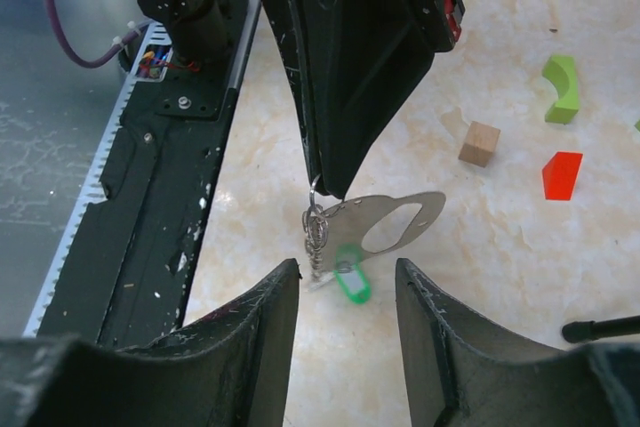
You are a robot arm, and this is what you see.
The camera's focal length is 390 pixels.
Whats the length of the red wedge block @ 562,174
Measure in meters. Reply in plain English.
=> The true length of the red wedge block @ 562,174, not its pixel size, is 0.049 m.
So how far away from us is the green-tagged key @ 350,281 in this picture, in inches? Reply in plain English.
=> The green-tagged key @ 350,281 has a depth from the camera of 13.6 in.
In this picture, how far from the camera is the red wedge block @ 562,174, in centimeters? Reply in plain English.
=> The range from the camera to the red wedge block @ 562,174 is 37.6 cm.
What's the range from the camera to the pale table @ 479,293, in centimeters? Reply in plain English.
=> The pale table @ 479,293 has a depth from the camera of 34.9 cm.
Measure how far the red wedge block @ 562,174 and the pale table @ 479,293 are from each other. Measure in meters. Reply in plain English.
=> The real-world distance between the red wedge block @ 562,174 and the pale table @ 479,293 is approximately 0.145 m.
